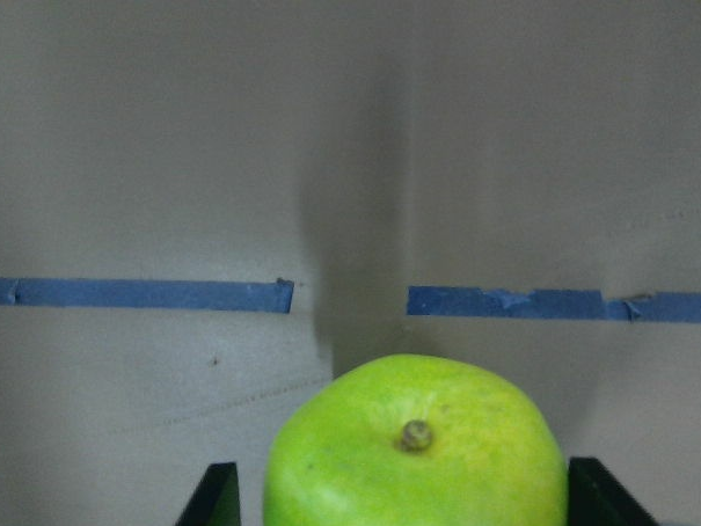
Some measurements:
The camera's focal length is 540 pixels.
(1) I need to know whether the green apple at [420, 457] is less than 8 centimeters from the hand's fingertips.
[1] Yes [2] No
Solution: [1]
